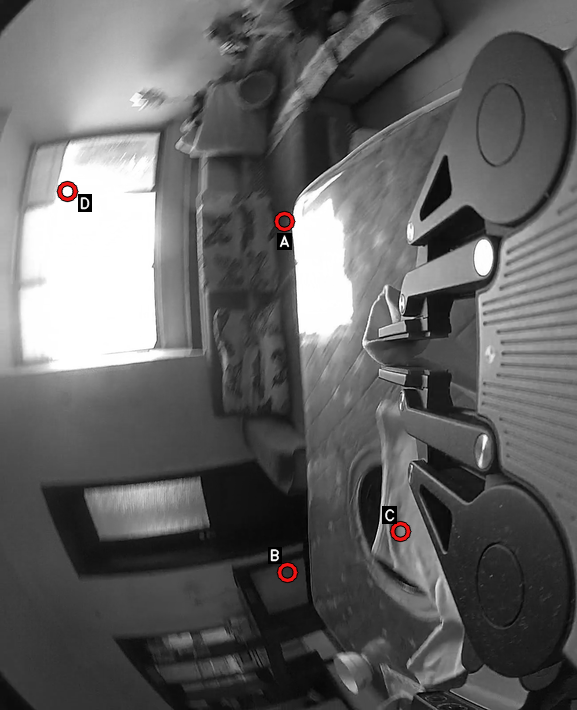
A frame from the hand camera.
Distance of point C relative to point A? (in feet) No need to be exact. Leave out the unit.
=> 5
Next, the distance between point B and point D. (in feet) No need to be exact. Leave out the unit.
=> 13
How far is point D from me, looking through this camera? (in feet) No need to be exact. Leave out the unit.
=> 7
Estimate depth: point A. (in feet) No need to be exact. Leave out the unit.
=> 5
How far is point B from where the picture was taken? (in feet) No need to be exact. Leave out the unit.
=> 8
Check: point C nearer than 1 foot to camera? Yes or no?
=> No
